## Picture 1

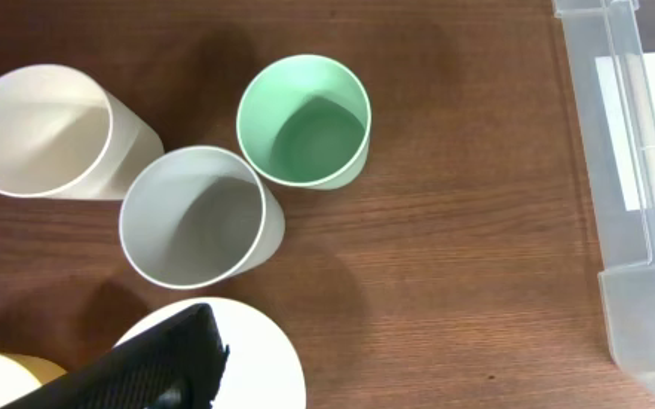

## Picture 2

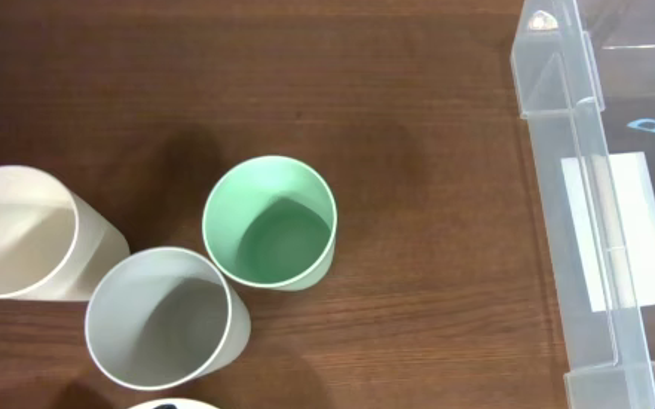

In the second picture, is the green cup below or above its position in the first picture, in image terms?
below
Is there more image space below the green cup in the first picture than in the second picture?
yes
